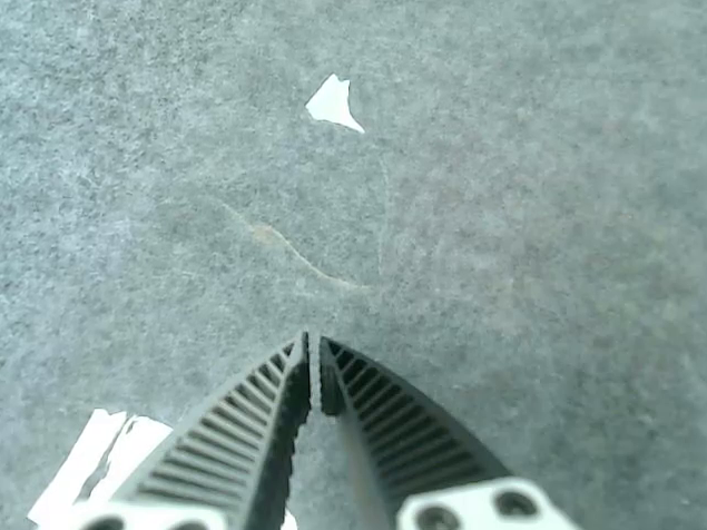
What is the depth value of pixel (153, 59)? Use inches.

6.6 in.

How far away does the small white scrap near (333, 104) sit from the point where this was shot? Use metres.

0.163 m.

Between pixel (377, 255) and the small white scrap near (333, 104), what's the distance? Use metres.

0.052 m.

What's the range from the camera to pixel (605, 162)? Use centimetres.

15.6 cm.

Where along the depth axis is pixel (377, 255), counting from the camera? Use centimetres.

15.2 cm.

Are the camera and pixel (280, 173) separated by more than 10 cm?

Yes.

